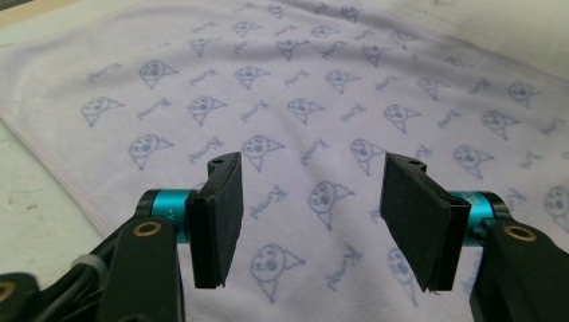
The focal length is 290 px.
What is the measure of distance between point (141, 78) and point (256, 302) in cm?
20.4

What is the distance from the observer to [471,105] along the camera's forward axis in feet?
0.829

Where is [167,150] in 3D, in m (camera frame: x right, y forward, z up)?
(-0.081, 0.203, 0.006)

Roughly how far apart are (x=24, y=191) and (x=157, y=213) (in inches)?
6.35

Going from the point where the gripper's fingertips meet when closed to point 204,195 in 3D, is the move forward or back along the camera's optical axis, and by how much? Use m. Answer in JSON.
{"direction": "back", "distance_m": 0.038}

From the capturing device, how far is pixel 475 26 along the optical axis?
0.343 meters

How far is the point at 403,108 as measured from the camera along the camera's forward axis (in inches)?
9.65

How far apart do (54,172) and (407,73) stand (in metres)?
0.295

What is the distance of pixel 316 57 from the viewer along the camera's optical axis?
11.04 inches

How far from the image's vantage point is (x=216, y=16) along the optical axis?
1.025ft

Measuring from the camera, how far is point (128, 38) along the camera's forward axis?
27.9 centimetres

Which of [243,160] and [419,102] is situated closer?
[243,160]

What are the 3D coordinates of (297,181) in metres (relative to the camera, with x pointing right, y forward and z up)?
(0.009, 0.193, -0.014)

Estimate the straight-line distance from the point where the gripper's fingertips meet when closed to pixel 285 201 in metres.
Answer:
0.075

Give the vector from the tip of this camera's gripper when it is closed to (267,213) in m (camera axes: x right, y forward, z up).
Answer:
(-0.020, 0.066, -0.026)

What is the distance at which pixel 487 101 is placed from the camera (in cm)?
25.8

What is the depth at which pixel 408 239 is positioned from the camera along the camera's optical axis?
0.282 feet

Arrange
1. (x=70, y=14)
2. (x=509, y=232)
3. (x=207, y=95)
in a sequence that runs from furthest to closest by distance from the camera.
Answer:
(x=70, y=14)
(x=207, y=95)
(x=509, y=232)

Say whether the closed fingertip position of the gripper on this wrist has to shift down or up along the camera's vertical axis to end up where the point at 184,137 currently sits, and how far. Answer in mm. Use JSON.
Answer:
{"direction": "up", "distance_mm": 23}

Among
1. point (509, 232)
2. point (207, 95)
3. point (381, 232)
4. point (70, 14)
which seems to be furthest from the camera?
point (70, 14)

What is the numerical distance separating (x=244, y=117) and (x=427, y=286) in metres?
0.178

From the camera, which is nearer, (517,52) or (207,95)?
(207,95)

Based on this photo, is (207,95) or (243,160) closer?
(243,160)

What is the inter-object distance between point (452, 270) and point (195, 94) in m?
0.218

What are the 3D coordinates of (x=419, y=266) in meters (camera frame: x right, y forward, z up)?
(0.037, 0.079, -0.029)

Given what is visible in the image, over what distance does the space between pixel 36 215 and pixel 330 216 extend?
0.572ft

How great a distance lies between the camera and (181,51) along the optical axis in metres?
0.271
